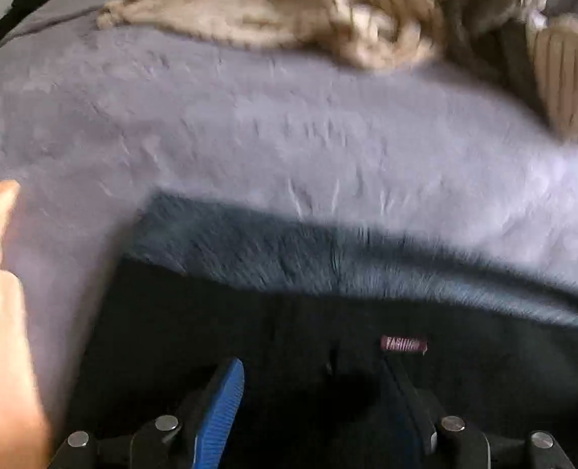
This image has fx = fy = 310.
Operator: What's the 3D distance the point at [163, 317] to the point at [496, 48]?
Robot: 45.1cm
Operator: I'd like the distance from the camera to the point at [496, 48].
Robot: 28.0cm
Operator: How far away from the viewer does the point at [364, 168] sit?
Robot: 18.9cm
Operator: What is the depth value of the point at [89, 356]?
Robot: 12.5cm
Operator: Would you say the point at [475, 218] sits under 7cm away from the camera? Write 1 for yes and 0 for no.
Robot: 0
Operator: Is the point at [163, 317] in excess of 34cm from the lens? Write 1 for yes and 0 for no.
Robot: 0
